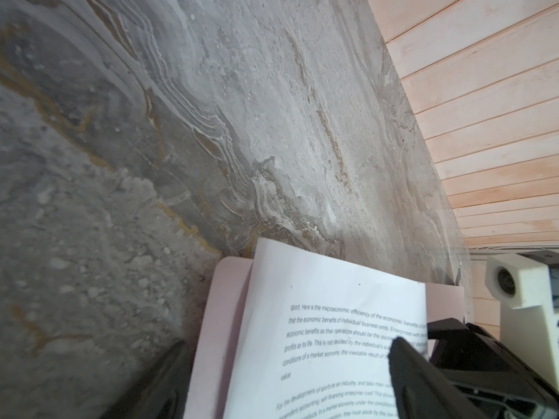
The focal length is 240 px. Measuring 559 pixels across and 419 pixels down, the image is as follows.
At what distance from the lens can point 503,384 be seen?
0.501 feet

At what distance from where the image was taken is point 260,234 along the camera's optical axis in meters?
0.135

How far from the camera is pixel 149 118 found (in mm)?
100

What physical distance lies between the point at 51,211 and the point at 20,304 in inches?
0.99

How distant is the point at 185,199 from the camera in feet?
0.351

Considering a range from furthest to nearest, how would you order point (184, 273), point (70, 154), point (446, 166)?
point (446, 166)
point (184, 273)
point (70, 154)

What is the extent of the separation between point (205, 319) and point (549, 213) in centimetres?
84.9

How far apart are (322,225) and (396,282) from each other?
0.305ft

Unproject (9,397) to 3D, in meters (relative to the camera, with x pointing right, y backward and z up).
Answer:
(-0.071, -0.067, -0.047)

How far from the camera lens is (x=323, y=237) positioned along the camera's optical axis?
0.178 meters

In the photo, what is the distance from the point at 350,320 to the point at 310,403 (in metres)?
0.051

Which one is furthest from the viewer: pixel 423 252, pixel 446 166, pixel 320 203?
pixel 446 166

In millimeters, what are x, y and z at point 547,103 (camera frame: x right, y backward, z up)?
(430, -373, 159)

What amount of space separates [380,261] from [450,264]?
383 mm

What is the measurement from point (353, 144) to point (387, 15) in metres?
0.233

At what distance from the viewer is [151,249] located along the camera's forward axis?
0.095 metres

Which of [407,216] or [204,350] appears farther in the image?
[407,216]

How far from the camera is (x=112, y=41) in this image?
0.094 m

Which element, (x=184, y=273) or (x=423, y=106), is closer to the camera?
(x=184, y=273)

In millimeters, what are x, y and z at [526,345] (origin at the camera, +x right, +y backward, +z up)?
(188, -174, -96)

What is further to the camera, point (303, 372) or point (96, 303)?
point (303, 372)

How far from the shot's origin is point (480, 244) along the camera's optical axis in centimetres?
76.7

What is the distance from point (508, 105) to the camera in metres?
0.389
